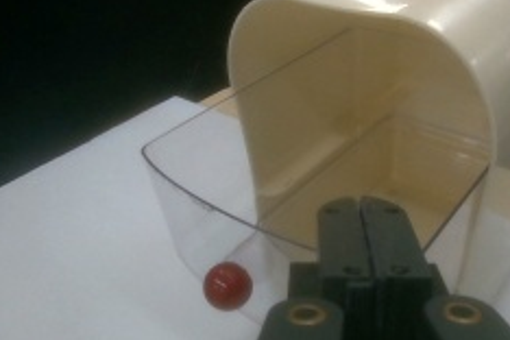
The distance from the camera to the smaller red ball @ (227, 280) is 163 millimetres.
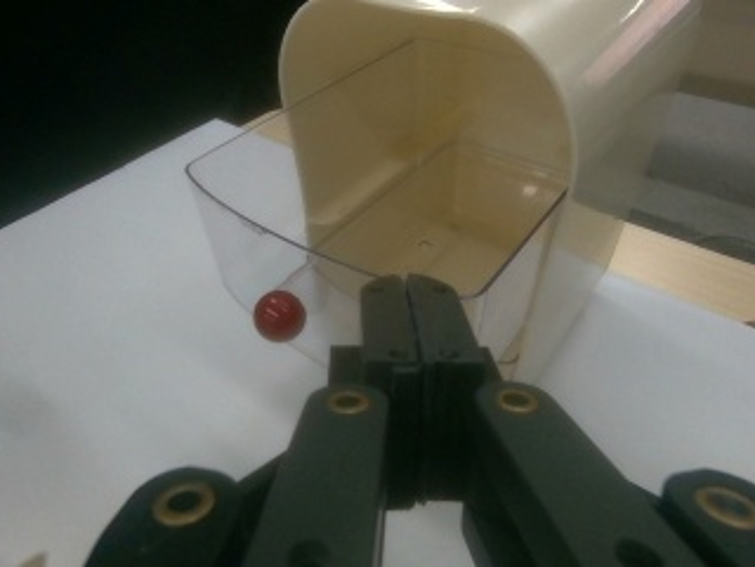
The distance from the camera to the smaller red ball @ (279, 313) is 164 millimetres.
